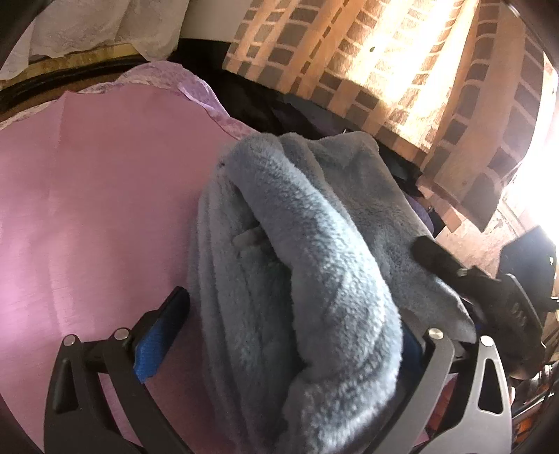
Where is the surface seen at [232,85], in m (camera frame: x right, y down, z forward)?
(-0.122, -0.398, 0.487)

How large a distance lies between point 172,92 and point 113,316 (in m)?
0.365

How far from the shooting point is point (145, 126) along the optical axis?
203 millimetres

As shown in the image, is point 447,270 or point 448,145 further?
point 448,145

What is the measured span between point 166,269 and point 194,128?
203mm

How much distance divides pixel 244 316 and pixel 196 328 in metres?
0.050

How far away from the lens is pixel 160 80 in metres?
0.296

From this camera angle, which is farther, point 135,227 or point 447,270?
point 135,227

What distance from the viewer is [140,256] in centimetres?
11.5

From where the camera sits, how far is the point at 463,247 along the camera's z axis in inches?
13.76

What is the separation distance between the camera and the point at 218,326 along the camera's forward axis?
0.300ft

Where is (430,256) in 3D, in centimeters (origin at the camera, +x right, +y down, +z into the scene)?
(9.2, 1.6, 10.5)

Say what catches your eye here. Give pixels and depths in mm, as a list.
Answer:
- bunched pale-blue fleece garment (307, 265): 69 mm

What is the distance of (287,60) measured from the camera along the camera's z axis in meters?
0.245

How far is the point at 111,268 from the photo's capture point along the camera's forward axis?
0.330ft

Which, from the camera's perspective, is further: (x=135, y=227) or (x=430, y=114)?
(x=430, y=114)

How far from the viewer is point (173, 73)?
321mm

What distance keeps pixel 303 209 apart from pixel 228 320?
0.178 feet
